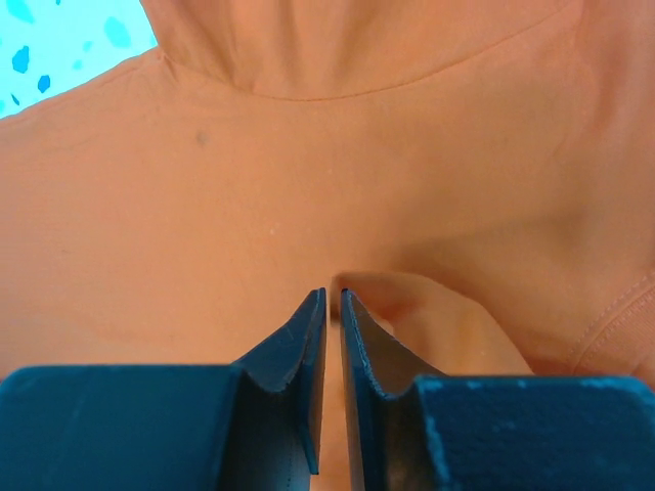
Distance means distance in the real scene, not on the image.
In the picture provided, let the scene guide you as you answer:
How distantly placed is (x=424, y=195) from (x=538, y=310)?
2.84 inches

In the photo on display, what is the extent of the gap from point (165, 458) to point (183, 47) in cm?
21.4

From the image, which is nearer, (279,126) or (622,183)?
(622,183)

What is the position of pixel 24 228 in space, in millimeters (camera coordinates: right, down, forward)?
(-233, -17, 297)

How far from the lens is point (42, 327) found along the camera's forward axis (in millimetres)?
329

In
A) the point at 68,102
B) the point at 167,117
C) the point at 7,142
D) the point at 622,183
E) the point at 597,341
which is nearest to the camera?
the point at 622,183

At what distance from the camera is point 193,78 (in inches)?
7.95

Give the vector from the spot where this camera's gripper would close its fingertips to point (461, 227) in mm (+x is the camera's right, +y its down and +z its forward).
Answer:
(57, -29, 29)

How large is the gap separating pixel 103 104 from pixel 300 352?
0.709ft

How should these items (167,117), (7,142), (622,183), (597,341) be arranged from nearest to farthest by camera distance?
(622,183)
(597,341)
(167,117)
(7,142)

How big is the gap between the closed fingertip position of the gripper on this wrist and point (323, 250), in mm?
61

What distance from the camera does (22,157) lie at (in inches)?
10.73

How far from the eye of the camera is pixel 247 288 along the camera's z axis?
0.771ft

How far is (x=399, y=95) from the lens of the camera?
0.172 m

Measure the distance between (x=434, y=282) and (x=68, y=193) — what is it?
0.804 ft

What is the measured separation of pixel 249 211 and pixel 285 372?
0.494 feet

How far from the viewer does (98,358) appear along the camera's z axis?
31.3 centimetres

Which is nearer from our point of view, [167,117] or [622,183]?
[622,183]

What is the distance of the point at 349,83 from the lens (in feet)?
0.581

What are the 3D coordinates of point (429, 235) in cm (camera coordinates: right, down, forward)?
(4.3, -0.7, 18.5)

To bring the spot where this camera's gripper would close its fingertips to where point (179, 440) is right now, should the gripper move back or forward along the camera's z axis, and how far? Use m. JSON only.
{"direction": "back", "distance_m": 0.111}

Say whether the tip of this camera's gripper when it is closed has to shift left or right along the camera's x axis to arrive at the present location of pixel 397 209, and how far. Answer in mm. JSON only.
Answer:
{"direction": "right", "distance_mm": 30}

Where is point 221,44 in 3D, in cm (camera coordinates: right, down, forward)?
(-5.5, -10.0, 19.3)

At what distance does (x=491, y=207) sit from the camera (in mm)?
172

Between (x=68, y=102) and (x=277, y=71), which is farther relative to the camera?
(x=68, y=102)

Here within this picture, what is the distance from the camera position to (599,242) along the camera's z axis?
0.162m

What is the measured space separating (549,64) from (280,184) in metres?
0.127
